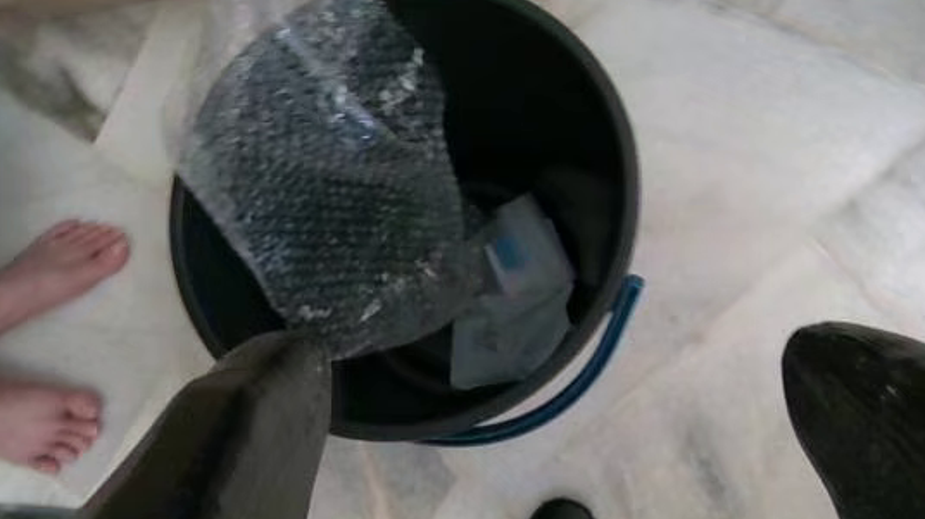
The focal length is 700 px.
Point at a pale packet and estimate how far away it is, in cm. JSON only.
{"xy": [504, 297], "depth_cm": 63.0}
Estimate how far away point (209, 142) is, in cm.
42.1
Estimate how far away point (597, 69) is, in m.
0.398
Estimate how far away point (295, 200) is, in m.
0.457
